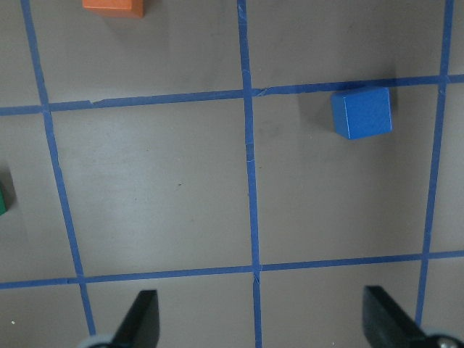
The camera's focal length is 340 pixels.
is the gripper right of the blue block

No

How far must you still advance to be level with the blue block (inches)? Tell me briefly.

Something like 8.6 inches.

